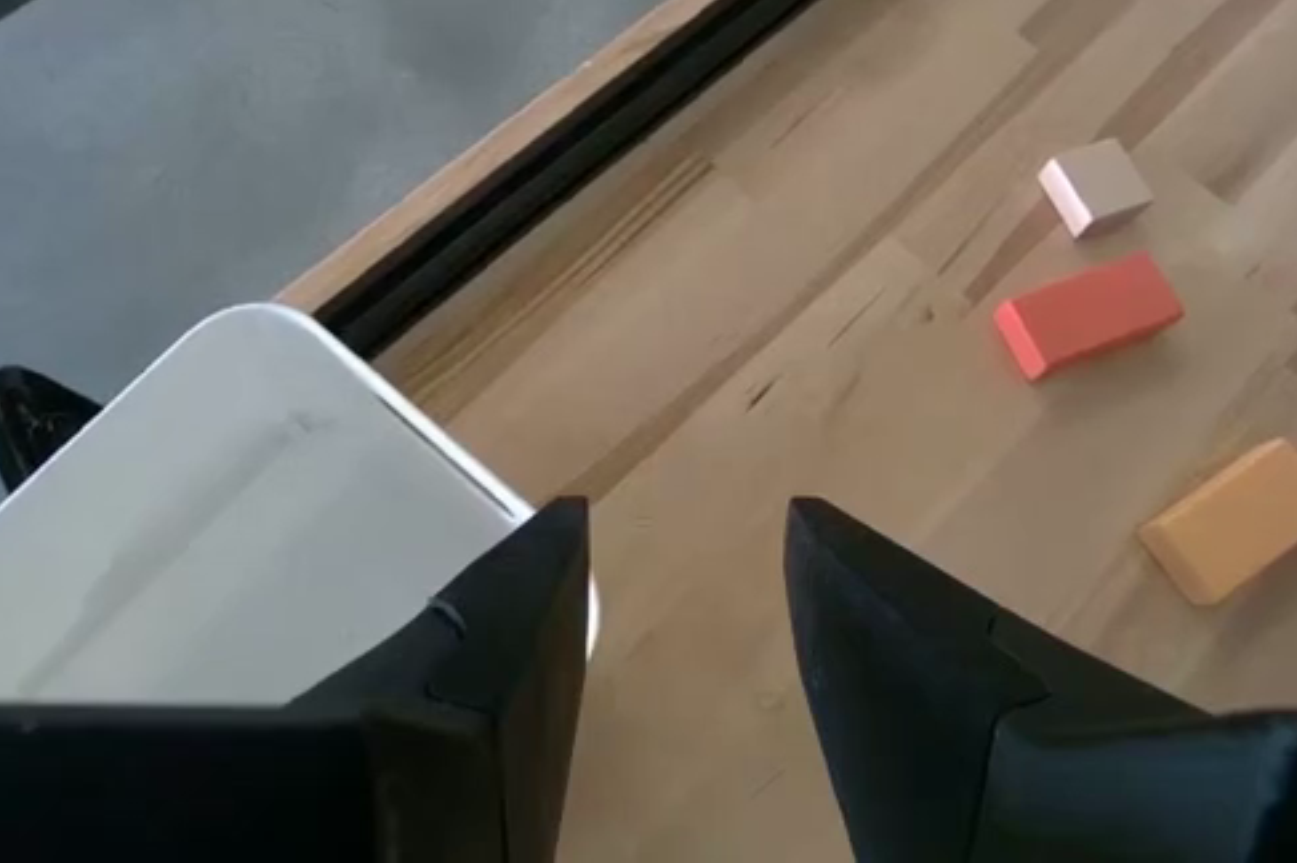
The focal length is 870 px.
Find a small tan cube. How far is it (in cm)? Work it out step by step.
Position in the image: (1090, 179)
Endpoints: (1073, 150), (1118, 226)
Size in the image = √((1118 − 1073)² + (226 − 150)²) = 88 px
True size ≈ 3.5 cm
Distance from the camera = focal length × true size / size in the image = 870 × 3.5 / 88 = 34.6 cm
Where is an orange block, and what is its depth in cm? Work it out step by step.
Position in the image: (1109, 304)
Endpoints: (1007, 345), (1166, 284)
Size in the image = √((1166 − 1007)² + (345 − 284)²) = 170 px
True size ≈ 6.4 cm
Distance from the camera = focal length × true size / size in the image = 870 × 6.4 / 170 = 32.8 cm
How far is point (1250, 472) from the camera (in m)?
0.298
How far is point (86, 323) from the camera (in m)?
1.242
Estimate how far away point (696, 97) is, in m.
0.358
